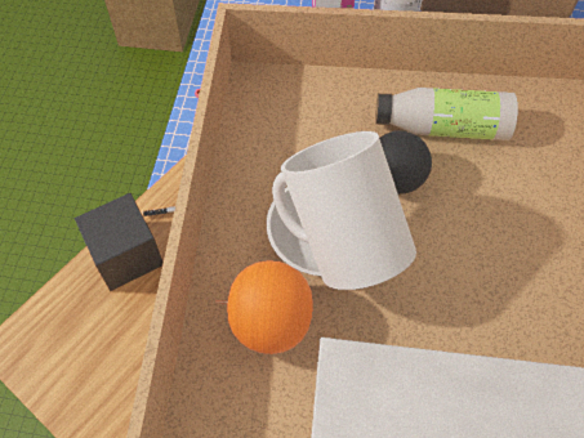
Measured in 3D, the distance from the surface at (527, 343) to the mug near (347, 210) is 194 mm.
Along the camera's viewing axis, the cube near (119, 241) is 521 mm out.
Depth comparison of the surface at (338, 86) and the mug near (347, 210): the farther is the surface at (338, 86).
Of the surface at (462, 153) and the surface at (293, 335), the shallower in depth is the surface at (293, 335).
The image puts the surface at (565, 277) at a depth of 562 mm.
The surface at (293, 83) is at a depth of 671 mm.
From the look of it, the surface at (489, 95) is 605 mm from the camera.
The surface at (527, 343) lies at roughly 533 mm from the camera.
